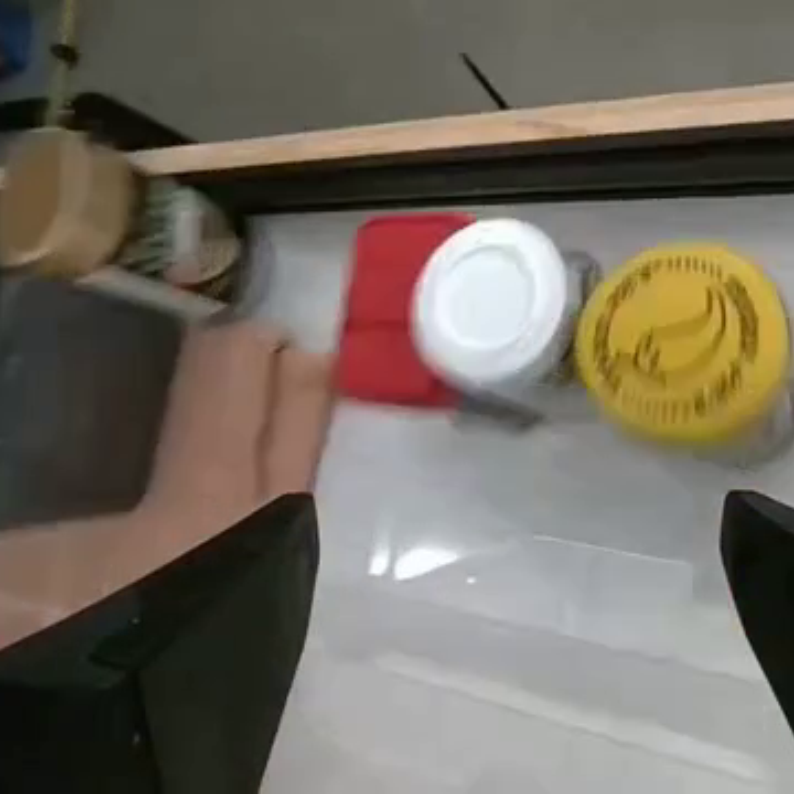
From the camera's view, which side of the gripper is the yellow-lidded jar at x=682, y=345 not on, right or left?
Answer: left
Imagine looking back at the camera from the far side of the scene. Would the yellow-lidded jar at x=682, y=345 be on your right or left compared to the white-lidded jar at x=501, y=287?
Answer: left
